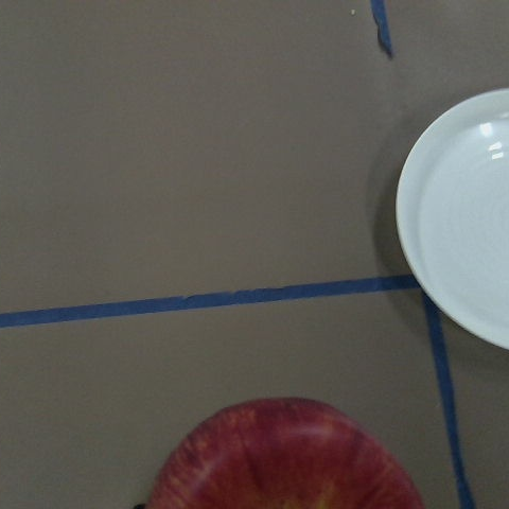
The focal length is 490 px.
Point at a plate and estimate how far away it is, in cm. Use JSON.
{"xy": [487, 193], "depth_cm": 34.7}
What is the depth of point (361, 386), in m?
0.337
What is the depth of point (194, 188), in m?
0.360
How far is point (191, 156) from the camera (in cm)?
36.4
